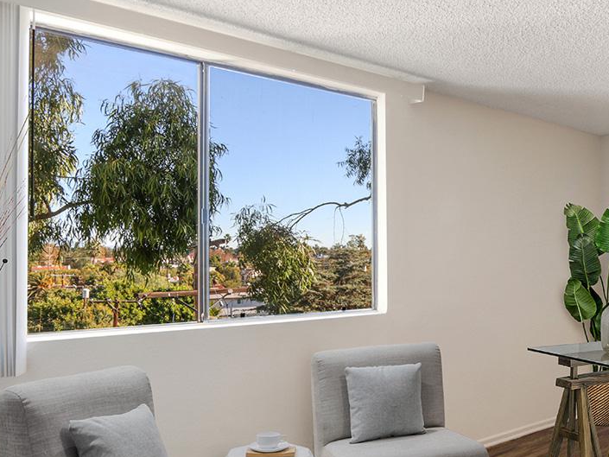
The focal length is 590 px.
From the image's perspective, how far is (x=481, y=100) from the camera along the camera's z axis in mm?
4319

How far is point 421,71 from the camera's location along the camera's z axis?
370 centimetres

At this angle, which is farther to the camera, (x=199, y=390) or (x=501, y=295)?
(x=501, y=295)

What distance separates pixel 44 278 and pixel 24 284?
0.85 feet

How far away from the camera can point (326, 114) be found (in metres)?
3.78

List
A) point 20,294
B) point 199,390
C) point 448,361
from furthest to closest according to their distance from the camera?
point 448,361, point 199,390, point 20,294

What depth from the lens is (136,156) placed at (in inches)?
123

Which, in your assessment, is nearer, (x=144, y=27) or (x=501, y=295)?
(x=144, y=27)

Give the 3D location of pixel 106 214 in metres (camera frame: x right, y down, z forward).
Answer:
(-0.96, -0.07, 3.04)

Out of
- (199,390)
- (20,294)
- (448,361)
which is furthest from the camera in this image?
(448,361)

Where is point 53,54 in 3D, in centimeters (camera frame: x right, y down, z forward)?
(-117, -82, 296)

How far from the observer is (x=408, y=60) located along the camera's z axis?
11.6 feet

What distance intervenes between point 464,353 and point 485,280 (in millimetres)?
585

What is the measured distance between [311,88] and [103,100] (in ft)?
4.08

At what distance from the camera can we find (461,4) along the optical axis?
2.69m

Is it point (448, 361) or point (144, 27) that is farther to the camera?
point (448, 361)

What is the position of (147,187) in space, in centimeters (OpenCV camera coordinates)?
(-79, -21, 312)

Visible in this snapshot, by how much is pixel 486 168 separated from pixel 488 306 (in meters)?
1.05

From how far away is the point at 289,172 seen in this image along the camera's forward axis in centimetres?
362

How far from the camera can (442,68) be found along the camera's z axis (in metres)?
3.63

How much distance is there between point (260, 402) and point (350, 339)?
675mm

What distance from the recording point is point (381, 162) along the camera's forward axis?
3882 millimetres

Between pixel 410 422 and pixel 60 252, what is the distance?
1945 mm
